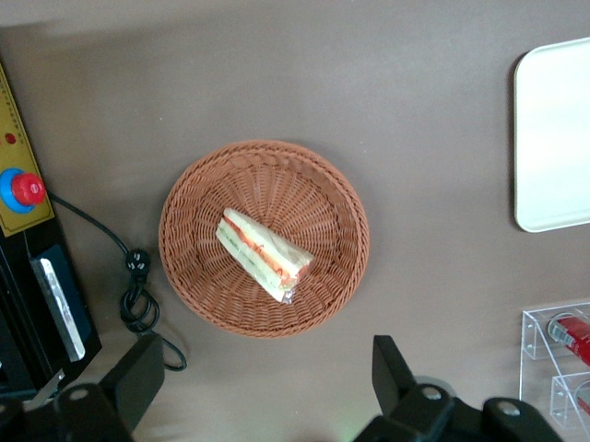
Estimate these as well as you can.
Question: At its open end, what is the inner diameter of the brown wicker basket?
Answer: 27.5 cm

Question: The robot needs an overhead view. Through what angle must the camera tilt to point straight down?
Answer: 16°

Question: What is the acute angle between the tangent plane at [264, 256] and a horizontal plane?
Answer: 42°

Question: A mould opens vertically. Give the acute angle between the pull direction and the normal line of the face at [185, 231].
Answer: 59°

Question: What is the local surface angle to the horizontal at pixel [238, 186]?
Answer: 5°

